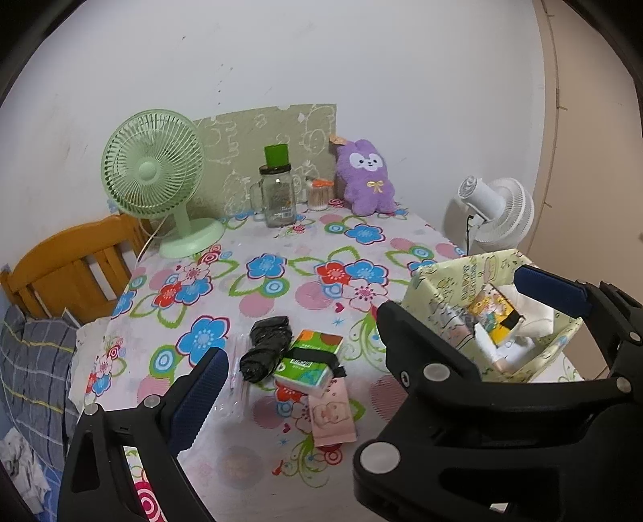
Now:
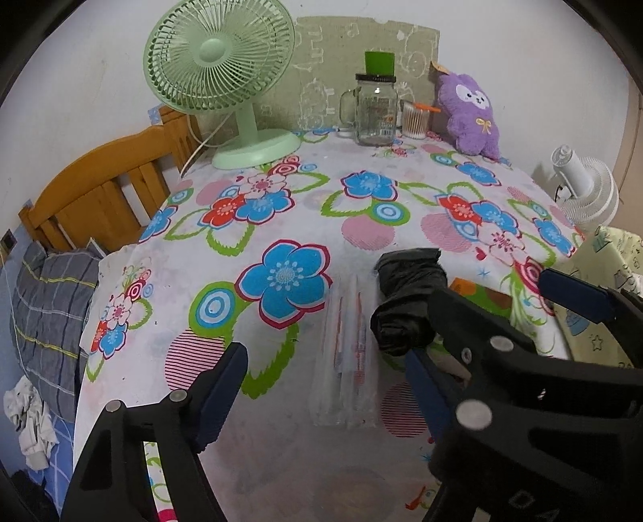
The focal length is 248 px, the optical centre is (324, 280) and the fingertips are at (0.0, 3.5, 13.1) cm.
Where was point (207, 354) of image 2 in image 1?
[160, 388]
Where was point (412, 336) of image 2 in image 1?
[255, 372]
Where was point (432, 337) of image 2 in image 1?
[267, 372]
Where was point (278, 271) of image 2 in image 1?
[199, 336]
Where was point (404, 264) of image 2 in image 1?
[266, 328]
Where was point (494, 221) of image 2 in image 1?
[362, 277]
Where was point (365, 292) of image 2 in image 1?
[244, 346]
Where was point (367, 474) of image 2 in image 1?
[247, 451]
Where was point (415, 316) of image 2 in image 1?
[256, 361]
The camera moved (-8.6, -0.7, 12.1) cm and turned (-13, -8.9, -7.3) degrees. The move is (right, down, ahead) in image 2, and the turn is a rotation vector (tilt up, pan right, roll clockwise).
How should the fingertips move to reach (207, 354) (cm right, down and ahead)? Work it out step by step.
Same point in image 1: (160, 388)
Lens distortion: too large to triangulate
Depth by eye: about 16.7 cm
Right of the camera: about -8.8 cm
Down from the camera: about 5.6 cm
From the fingertips = (right, down, depth) - fingertips = (-8.8, 5.6, 16.7) - (0.0, 3.5, 13.1) = (-8.8, 2.1, 3.6) cm
Would the fingertips close on that exact spot? no
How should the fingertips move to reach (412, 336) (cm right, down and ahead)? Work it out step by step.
Same point in image 1: (255, 372)
Lens distortion: too large to triangulate
Depth by eye: about 12.4 cm
Right of the camera: about 4.7 cm
Down from the camera: about 3.0 cm
From the fingertips = (right, down, depth) - fingertips = (4.7, 3.0, 12.4) - (0.0, 3.5, 13.1) = (4.7, -0.5, -0.7) cm
Would the fingertips close on that exact spot? maybe
